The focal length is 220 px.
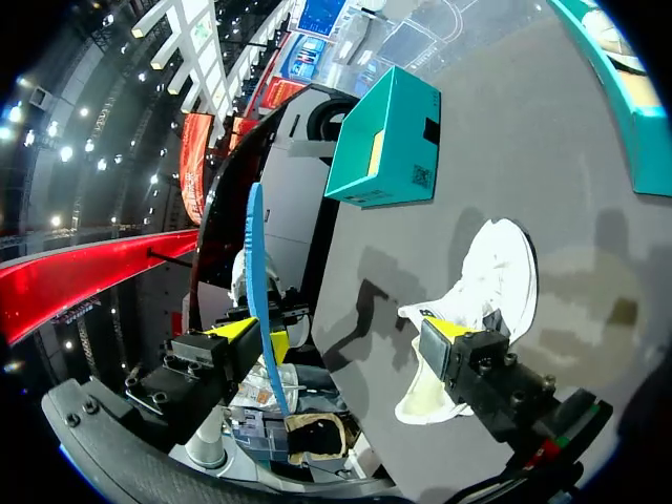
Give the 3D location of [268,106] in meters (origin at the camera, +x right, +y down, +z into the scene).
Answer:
(-2.148, -3.997, 5.472)

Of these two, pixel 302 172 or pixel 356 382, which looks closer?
pixel 356 382

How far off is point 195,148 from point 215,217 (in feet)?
14.076

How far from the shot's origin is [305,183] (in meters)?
2.574

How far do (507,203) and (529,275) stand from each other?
0.124 metres

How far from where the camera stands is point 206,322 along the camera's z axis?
230.4 centimetres

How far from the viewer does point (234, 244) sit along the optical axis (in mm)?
2473

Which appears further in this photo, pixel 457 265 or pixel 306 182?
pixel 306 182

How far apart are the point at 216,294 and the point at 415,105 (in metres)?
2.741

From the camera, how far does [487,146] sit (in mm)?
301

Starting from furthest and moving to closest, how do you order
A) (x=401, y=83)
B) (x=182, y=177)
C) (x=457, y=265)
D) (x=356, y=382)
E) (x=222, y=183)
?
(x=182, y=177)
(x=222, y=183)
(x=356, y=382)
(x=401, y=83)
(x=457, y=265)

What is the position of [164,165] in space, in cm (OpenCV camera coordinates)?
(-503.0, -217.4, 458.8)

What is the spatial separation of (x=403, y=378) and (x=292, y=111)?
2910 millimetres

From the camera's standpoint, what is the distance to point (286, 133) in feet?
8.001

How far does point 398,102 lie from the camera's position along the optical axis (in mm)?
385

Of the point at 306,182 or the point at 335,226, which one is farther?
the point at 306,182

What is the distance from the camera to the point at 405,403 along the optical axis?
221 millimetres

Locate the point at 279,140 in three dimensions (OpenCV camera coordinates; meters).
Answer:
(-0.737, -1.224, 2.423)

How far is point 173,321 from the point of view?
16.932 ft

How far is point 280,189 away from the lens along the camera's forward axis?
2.486m

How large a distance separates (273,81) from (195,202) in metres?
4.325

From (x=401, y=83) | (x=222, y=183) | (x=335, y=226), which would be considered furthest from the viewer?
(x=222, y=183)

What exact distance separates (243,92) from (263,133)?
4934 mm
